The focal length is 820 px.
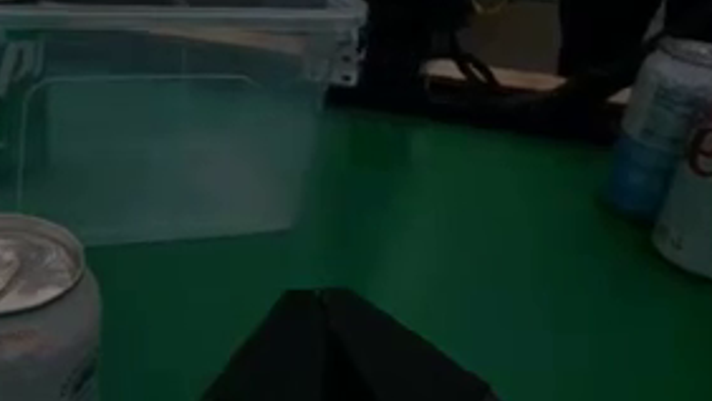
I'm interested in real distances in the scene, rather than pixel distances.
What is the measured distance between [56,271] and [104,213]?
22.7cm

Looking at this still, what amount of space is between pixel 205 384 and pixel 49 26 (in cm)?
18.8

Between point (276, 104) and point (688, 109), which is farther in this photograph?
point (688, 109)

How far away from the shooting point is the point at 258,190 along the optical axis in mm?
494

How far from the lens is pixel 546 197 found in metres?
0.635

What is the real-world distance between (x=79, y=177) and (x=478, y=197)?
0.298 meters

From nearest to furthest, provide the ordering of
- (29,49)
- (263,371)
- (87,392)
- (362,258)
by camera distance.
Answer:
(263,371), (87,392), (29,49), (362,258)

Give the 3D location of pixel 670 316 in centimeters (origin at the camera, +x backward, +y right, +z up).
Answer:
(-51.8, 18.4, -6.9)

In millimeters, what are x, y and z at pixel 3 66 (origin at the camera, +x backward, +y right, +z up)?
(-382, -173, 66)

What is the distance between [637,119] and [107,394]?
41.8cm

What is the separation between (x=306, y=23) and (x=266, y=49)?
0.025 metres

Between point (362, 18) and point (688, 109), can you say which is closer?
point (362, 18)

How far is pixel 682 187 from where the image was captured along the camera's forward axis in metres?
0.557

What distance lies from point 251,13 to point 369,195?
20.1 cm

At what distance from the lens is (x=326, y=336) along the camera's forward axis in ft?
0.294

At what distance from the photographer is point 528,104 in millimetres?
753

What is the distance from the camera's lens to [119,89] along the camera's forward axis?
417mm

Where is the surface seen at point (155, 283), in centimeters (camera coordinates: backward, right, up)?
(-44.9, -11.3, -4.7)

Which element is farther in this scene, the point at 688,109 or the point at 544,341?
the point at 688,109

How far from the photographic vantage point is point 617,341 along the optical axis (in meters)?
0.485

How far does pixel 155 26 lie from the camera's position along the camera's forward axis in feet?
1.331

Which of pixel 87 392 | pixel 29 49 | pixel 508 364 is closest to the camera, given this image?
pixel 87 392

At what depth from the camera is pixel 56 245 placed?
25.0 cm
